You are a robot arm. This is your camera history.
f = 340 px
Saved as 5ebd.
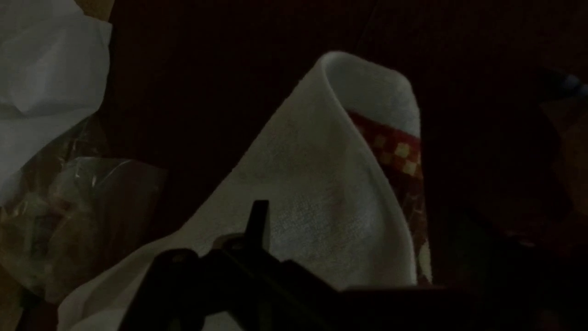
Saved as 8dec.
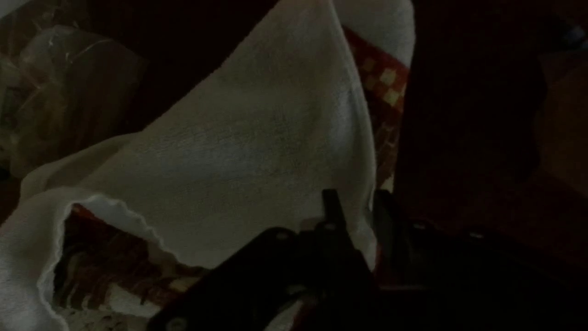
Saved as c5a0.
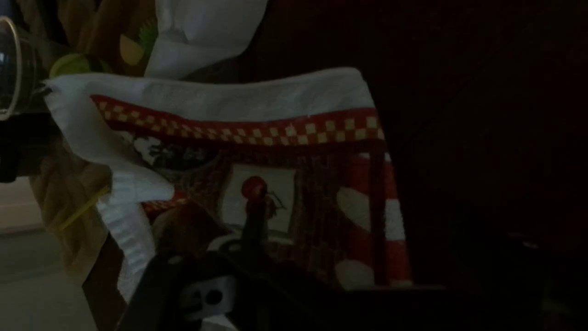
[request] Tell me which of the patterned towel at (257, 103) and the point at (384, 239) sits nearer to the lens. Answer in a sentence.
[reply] Between the patterned towel at (257, 103) and the point at (384, 239), the one that comes first in depth is the point at (384, 239).
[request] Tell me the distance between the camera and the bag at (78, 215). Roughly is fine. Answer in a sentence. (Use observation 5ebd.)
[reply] Seen from the camera, the bag at (78, 215) lies at a depth of 235 millimeters.
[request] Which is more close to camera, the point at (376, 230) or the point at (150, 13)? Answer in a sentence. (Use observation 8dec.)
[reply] For the point at (376, 230) versus the point at (150, 13), closer to the camera is the point at (376, 230).
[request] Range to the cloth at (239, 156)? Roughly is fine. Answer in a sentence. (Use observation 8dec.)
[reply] The camera is separated from the cloth at (239, 156) by 200 millimeters.
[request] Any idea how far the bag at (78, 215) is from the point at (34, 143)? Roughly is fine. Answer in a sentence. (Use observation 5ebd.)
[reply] distance from the bag at (78, 215) to the point at (34, 143) is roughly 56 millimeters
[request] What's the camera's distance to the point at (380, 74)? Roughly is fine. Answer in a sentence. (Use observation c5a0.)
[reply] The point at (380, 74) sits 216 millimeters from the camera.
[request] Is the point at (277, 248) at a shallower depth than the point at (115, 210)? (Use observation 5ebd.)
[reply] Yep.
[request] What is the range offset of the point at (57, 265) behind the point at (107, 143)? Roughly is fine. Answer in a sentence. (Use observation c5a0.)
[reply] The depth offset of the point at (57, 265) relative to the point at (107, 143) is 1504 millimeters.
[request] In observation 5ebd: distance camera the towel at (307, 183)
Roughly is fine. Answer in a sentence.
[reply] The estimated depth of the towel at (307, 183) from the camera is 198 millimeters.
